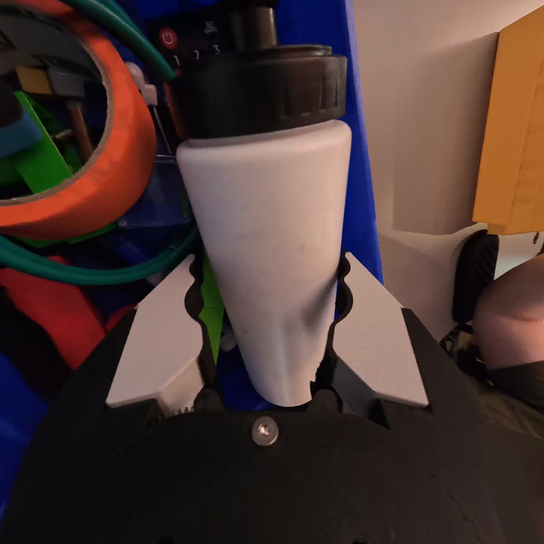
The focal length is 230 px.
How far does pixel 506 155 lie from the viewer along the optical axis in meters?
0.350

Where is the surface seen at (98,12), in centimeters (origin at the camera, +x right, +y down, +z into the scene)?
(-6.6, -9.8, 8.6)

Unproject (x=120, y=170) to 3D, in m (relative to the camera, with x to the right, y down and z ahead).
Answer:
(-0.062, -0.042, 0.094)

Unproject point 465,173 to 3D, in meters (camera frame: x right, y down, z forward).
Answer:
(0.308, -0.156, 0.363)

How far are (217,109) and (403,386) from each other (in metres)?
0.096

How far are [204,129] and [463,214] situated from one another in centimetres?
47.6

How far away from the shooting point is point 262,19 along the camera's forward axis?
7.5cm

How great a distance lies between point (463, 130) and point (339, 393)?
0.440 m

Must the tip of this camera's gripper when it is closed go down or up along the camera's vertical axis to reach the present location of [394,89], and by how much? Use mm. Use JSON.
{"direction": "up", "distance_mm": 183}

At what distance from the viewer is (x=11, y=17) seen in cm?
9.1

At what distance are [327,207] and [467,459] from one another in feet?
0.266

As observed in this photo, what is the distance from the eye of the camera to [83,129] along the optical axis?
12.5 centimetres

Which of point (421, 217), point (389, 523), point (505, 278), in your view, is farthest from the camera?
point (505, 278)

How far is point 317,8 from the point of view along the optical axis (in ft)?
0.310

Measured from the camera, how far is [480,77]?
0.321 meters

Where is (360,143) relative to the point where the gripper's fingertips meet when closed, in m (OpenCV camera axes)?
(0.043, -0.047, -0.044)

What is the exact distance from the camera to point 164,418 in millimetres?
64

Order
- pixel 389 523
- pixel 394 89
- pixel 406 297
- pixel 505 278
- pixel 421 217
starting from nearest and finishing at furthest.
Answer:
pixel 389 523 → pixel 394 89 → pixel 421 217 → pixel 406 297 → pixel 505 278

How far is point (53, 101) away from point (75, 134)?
0.058ft

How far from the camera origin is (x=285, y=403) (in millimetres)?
167

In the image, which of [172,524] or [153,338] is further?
[153,338]

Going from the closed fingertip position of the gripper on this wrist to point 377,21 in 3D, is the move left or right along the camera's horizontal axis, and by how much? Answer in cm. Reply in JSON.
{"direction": "right", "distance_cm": 10.0}

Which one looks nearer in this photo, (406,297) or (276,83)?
(276,83)

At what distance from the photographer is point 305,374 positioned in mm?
151

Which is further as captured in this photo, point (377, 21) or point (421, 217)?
point (421, 217)

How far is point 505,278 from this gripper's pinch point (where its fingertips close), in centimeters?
52.2

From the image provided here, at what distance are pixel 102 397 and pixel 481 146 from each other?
1.780 feet
